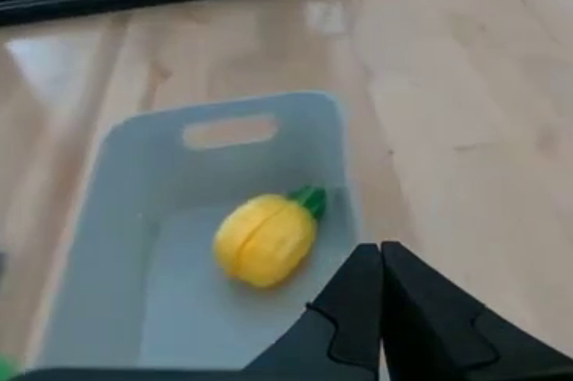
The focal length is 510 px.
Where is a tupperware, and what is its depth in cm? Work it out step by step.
Location: (137, 182)
Endpoints: (74, 230), (357, 230)
Size in the image = 357 − 74 = 283 px
Actual size ≈ 16.1 cm
Distance from the camera = focal length × actual size / size in the image = 510 × 16.1 / 283 = 29.0 cm
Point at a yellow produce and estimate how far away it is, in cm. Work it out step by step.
Location: (267, 237)
Endpoints: (245, 282), (284, 195)
Size in the image = √((284 − 245)² + (282 − 195)²) = 95 px
Actual size ≈ 5.5 cm
Distance from the camera = focal length × actual size / size in the image = 510 × 5.5 / 95 = 29.5 cm
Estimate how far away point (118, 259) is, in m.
0.277
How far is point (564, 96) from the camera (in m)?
0.403
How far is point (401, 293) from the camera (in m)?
0.081
